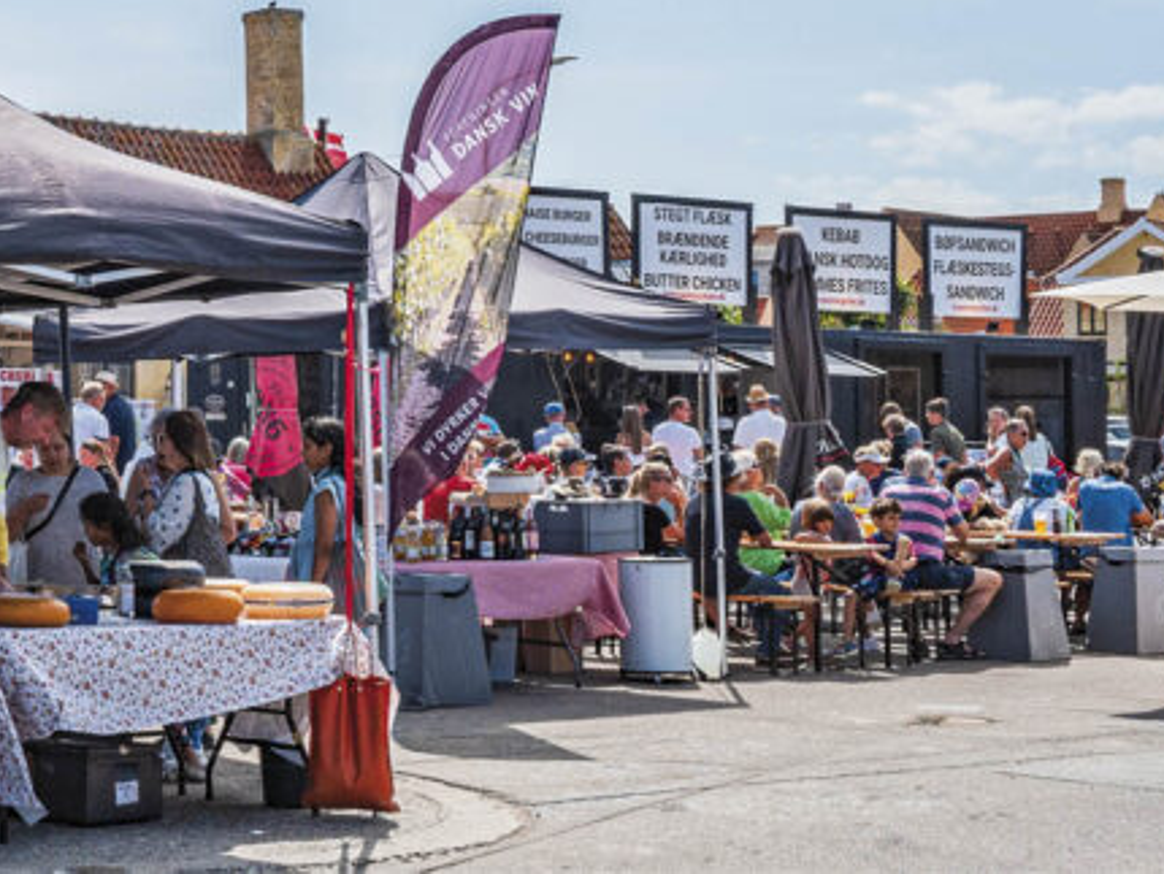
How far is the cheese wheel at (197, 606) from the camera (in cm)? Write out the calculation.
Endpoints: (152, 605), (244, 605)
Real size ≈ 33.5 cm
Size in pixels = 244 - 152 = 92 px
Focal length ≈ 2370 px
Depth = focal length * real size / size in pixels = 2370 * 33.5 / 92 = 863.0 cm
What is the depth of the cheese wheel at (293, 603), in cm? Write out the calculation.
Endpoints: (243, 600), (334, 601)
Real size ≈ 34.6 cm
Size in pixels = sqrt((334 - 243)^2 + (601 - 600)^2) = 91 px
Depth = focal length * real size / size in pixels = 2370 * 34.6 / 91 = 901.1 cm
